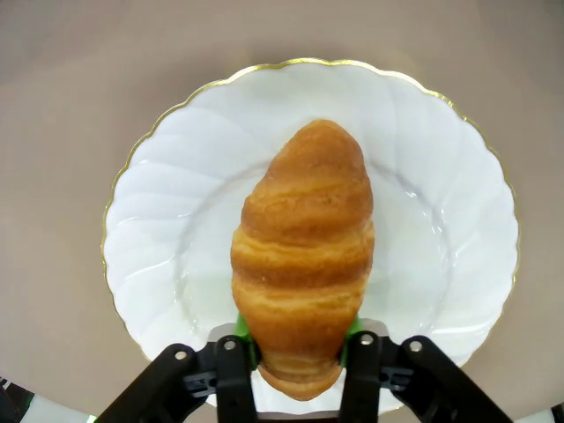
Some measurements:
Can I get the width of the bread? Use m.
0.053
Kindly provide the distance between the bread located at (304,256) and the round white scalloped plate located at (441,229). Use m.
0.073
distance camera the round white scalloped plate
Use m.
0.136
